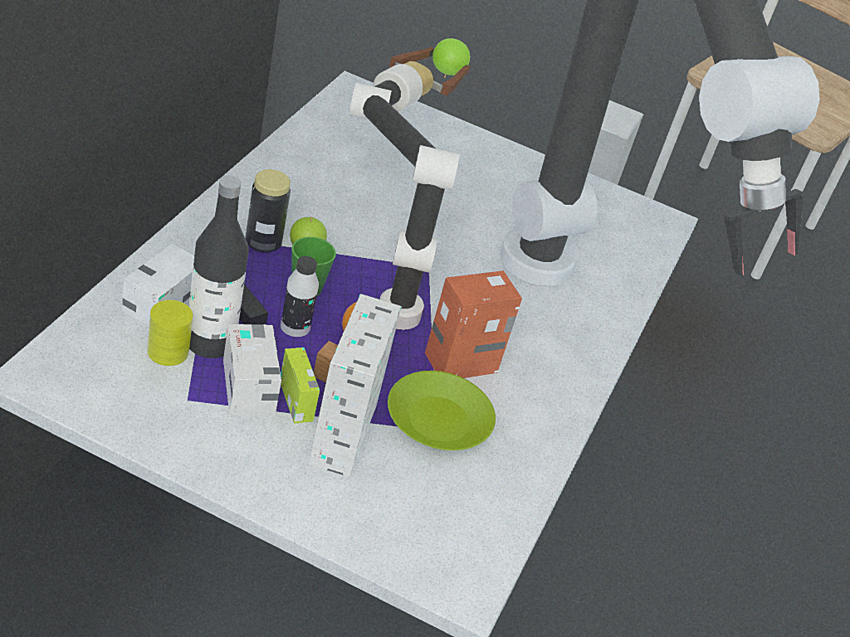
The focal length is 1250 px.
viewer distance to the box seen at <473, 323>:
189 cm
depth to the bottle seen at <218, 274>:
179 cm
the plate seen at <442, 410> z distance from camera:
190 cm
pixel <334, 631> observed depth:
237 cm
